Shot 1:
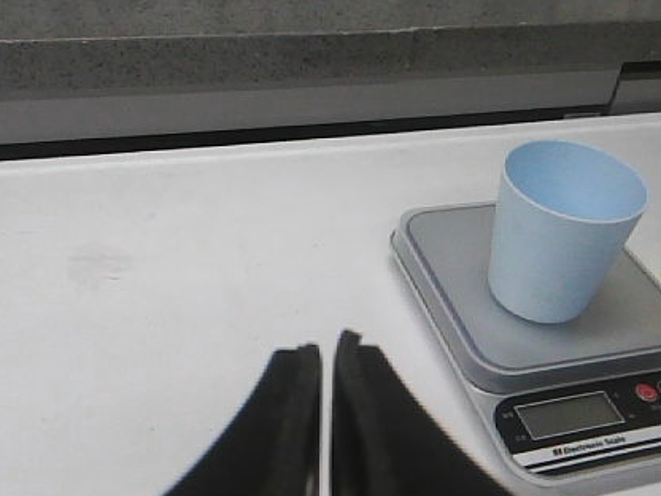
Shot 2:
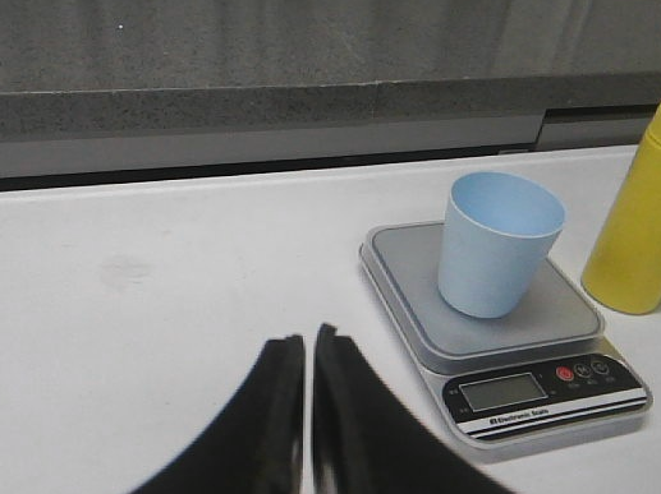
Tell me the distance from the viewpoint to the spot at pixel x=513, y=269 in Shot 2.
Approximately 41 centimeters.

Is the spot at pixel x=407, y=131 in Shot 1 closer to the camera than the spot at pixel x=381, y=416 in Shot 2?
No.

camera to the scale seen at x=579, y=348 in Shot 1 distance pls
Approximately 43 centimeters.

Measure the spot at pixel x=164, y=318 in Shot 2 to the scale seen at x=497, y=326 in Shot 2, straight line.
Approximately 24 centimeters.

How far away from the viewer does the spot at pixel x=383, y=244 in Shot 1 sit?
Approximately 55 centimeters.

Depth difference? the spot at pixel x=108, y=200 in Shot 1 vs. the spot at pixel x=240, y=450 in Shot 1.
Approximately 47 centimeters.

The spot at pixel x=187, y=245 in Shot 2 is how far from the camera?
Approximately 53 centimeters.

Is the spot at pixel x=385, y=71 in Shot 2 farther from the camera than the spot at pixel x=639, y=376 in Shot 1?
Yes.

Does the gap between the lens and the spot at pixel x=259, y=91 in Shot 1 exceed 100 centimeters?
No.

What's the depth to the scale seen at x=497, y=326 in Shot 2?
Approximately 44 centimeters.

